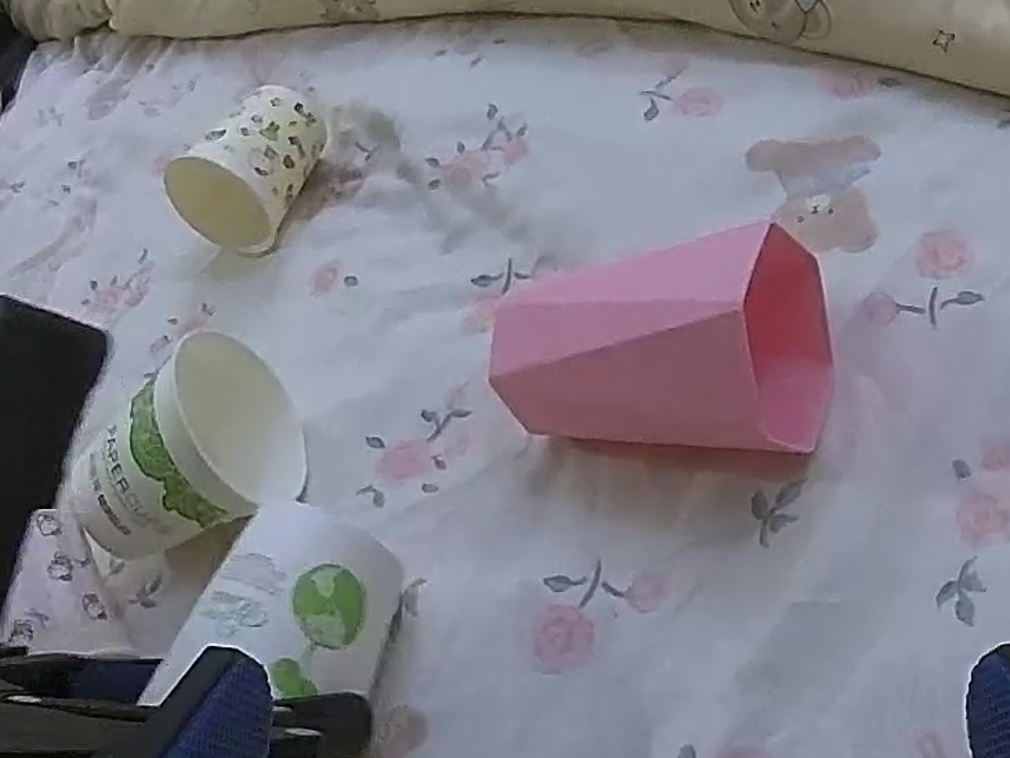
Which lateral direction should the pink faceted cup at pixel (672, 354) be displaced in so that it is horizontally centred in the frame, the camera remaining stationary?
Left
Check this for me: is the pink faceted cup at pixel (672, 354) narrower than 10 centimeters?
Yep
